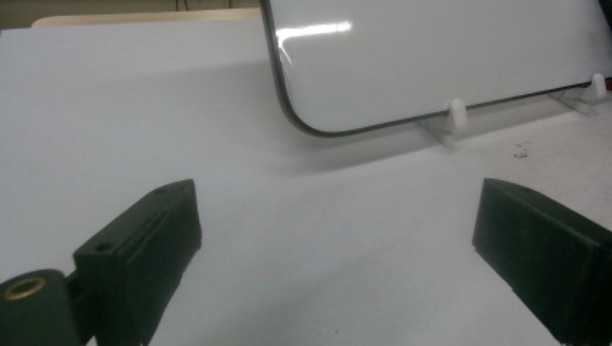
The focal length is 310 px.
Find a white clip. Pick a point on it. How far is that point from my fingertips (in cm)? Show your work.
Where the fingertips would meet: pixel (332, 193), depth ≈ 11.4 cm
White clip: pixel (445, 126), depth ≈ 23.5 cm
Ahead = object depth − fingertip depth = 23.5 − 11.4 = 12.1 cm
Right of the fingertips ≈ 9.5 cm
Down from the fingertips ≈ -4.3 cm
Total distance = √(ahead² + right² + down²) = √(12.1² + 9.5² + (-4.3)²) = 16.0 cm
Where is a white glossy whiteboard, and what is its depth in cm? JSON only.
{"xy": [377, 61], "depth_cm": 20.4}
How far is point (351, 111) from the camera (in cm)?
20.0
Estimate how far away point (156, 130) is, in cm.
22.9
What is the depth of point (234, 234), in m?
0.175
